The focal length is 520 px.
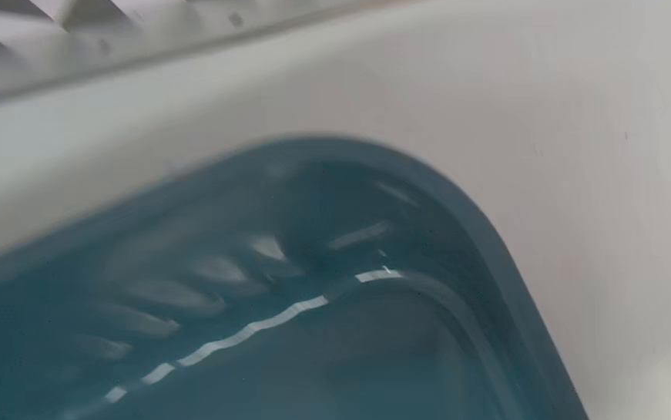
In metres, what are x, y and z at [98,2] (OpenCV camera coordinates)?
(-0.086, -0.073, 0.257)

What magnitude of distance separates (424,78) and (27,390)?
159mm

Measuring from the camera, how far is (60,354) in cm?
17.2

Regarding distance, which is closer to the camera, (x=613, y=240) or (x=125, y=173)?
(x=613, y=240)

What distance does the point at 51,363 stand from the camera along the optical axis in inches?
6.85

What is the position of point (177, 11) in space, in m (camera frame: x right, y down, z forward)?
(-0.059, -0.075, 0.260)

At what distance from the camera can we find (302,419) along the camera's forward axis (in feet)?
0.555

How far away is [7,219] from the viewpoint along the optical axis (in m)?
0.239

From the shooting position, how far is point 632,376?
14.8cm

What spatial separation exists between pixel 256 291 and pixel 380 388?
0.049 meters

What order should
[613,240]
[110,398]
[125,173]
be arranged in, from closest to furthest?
[613,240], [110,398], [125,173]

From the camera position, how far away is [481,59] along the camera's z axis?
206 millimetres

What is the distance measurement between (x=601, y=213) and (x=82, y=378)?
17.4cm

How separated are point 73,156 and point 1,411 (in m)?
0.094

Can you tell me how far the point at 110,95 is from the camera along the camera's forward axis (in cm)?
24.9

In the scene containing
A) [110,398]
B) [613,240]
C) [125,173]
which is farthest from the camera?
[125,173]

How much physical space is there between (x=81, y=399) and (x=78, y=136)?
100 millimetres

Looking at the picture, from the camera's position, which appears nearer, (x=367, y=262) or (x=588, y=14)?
(x=367, y=262)

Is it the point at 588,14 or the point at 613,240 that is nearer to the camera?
the point at 613,240

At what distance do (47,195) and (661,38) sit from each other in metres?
0.241

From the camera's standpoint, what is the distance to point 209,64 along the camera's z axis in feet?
0.794

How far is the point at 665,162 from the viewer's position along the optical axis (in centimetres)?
16.8

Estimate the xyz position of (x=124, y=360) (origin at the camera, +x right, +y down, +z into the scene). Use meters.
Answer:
(-0.062, 0.045, 0.185)
